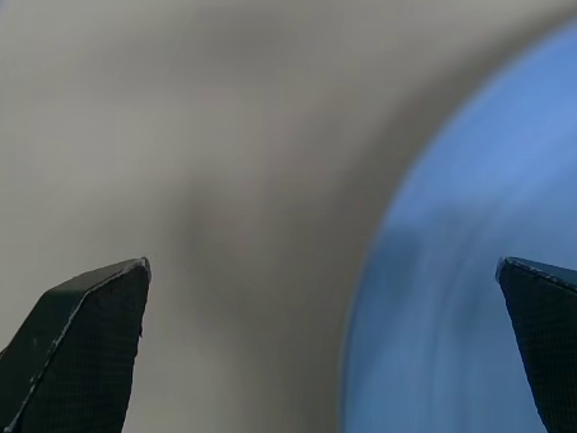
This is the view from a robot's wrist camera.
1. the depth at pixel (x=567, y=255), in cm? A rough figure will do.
12 centimetres
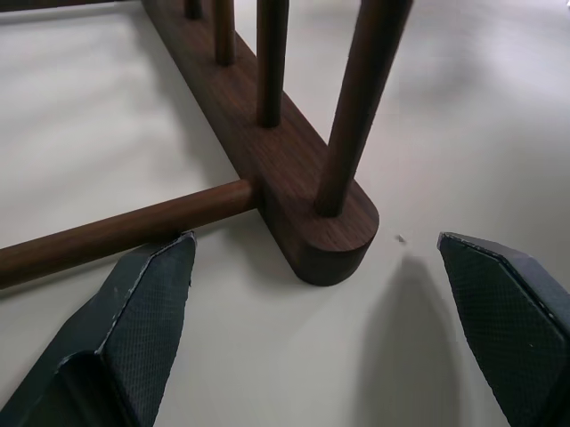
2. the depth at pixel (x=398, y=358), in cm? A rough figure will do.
9 centimetres
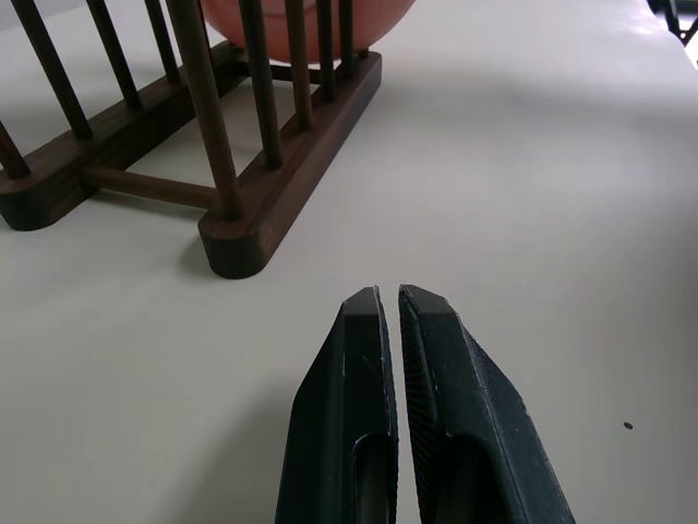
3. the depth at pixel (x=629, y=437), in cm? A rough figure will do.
12 centimetres
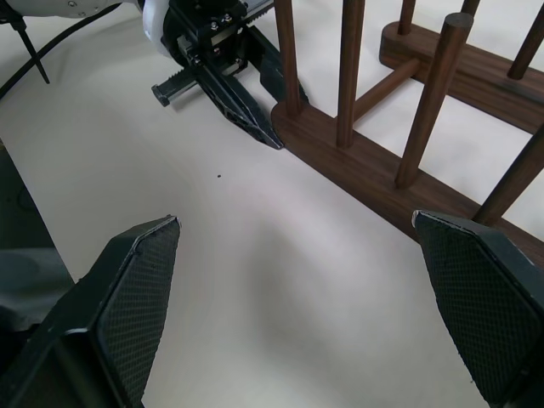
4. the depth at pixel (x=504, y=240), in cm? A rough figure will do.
7 centimetres
